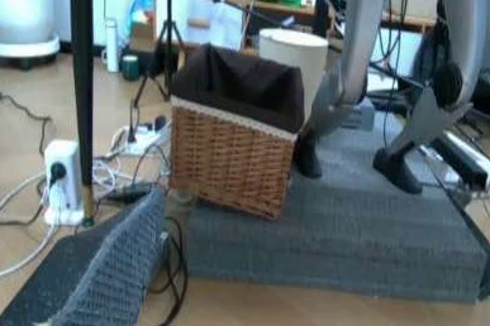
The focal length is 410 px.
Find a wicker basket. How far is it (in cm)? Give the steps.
Position in the image: (232, 159)
Opposite edges: (172, 143), (287, 177)
Span in the image = √((287 - 172)² + (177 - 143)²) = 120 px
Physical span ≈ 28.4 cm
Distance = focal length × physical span / span in the image = 410 × 28.4 / 120 = 97.0 cm
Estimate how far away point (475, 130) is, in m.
2.248
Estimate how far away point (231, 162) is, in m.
0.992
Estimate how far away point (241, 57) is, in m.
1.291
